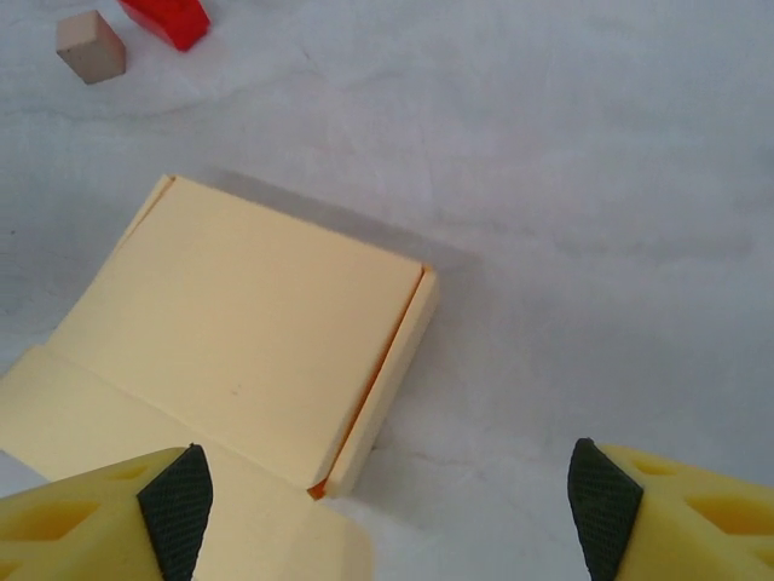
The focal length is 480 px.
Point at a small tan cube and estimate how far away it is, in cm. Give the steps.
Location: (90, 47)
Opposite edges: (69, 65), (112, 30)
Apparent size = sqrt((112 - 69)^2 + (65 - 30)^2) = 55 px
Real size ≈ 3.8 cm
Distance = focal length * real size / apparent size = 480 * 3.8 / 55 = 33.2 cm
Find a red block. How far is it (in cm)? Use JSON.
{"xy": [178, 23], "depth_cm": 31.9}
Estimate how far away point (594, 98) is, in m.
0.272
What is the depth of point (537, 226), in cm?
25.0
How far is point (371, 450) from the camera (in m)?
0.222
